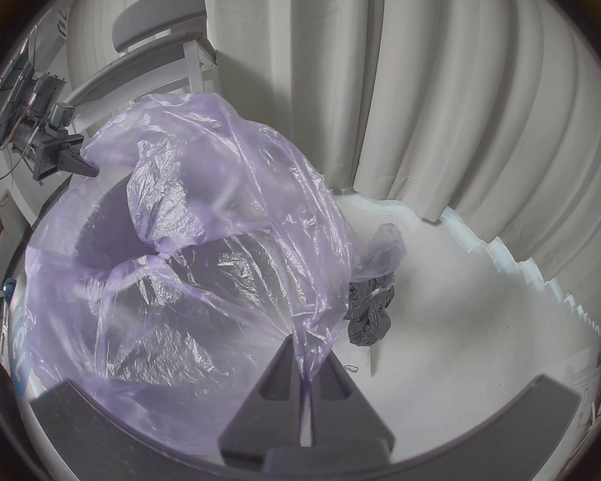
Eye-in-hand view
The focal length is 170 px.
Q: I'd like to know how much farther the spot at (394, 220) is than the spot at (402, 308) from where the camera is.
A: 14.8 centimeters
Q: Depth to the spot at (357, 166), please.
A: 42.8 centimeters
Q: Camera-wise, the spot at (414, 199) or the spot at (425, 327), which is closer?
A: the spot at (425, 327)
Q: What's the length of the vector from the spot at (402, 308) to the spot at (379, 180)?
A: 31.0 centimeters
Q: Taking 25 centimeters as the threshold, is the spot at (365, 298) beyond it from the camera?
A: no
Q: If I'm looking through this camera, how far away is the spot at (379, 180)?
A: 40.7 centimeters
